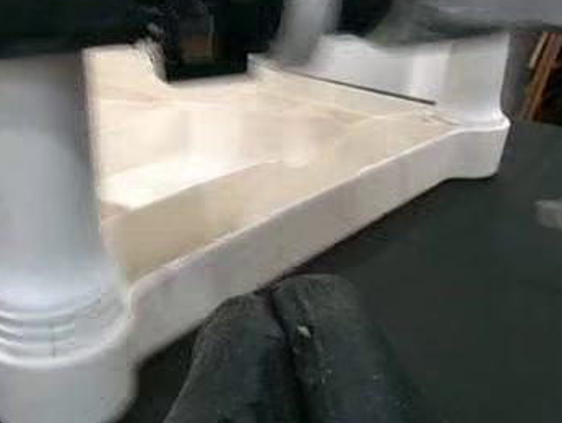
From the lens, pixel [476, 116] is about 46.1 centimeters away.
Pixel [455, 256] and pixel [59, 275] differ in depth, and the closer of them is pixel [59, 275].
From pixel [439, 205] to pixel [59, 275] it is 26.4 centimeters.
